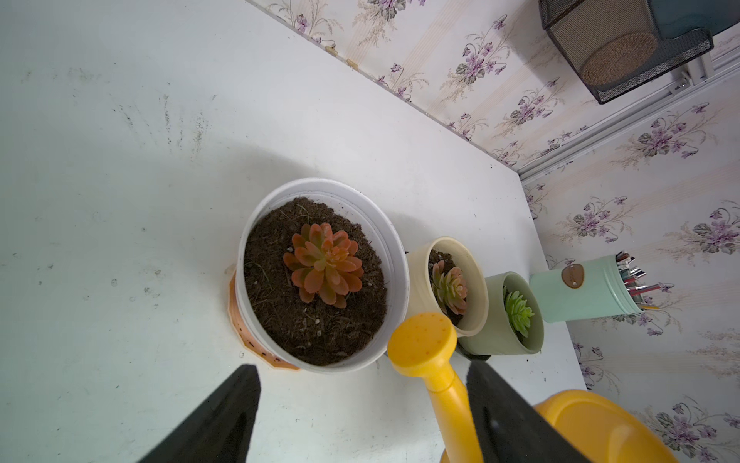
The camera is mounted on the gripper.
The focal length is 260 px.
Prompt: what correction lines the end effector up with the white pot seen at x=340, y=196? horizontal and vertical
Response: 2.2 cm left and 0.9 cm up

Prompt: Gripper-to-yellow watering can seen at x=599, y=435 alignment offset, please.
Response: 12.5 cm right and 6.7 cm down

Prompt: Please tell me the depth of the yellow watering can seen at x=599, y=435 as seen from the camera.
Response: 13.8 cm

Prompt: Along the direction of approach, how far does the green pot seen at x=497, y=340 lie ahead of the tips?
Response: 17.6 cm

